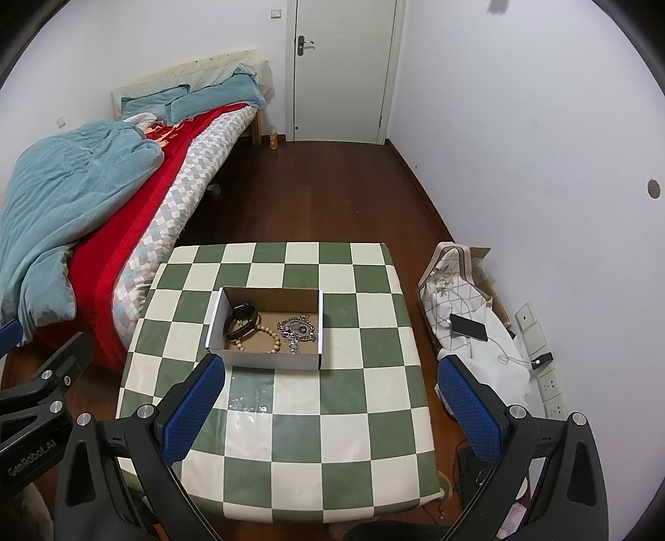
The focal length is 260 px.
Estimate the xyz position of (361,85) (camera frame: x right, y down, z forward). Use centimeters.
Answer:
(26.5, -170.2, 171.3)

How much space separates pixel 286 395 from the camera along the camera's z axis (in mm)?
386

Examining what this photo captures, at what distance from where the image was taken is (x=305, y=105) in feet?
6.09

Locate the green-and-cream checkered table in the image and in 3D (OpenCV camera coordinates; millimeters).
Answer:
(345,400), at (24, 190, 388)

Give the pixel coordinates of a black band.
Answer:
(241, 321)

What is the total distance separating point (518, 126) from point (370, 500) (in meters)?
1.17

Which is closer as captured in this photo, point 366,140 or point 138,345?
point 138,345

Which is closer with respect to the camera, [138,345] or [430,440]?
[430,440]

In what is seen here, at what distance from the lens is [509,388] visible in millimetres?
569

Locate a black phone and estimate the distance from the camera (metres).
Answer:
(469, 328), 0.759 metres

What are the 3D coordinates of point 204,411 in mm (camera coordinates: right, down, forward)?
(-50, 51, 84)

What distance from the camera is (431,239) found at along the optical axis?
1.36 metres

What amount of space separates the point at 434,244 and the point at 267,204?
3.264 feet

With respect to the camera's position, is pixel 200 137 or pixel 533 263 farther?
pixel 200 137

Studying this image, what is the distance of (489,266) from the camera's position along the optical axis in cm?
94.0

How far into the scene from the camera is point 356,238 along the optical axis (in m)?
1.31

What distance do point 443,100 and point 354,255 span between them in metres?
1.25

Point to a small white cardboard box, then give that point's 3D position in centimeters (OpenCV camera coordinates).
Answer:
(266, 360), at (-10.1, 12.1, 38.0)

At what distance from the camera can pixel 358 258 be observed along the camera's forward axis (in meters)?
0.59

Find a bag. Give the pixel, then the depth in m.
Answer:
(449,287), 0.867 m

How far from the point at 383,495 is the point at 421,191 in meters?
1.68

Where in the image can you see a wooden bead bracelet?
[266,337]

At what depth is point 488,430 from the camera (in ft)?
0.20
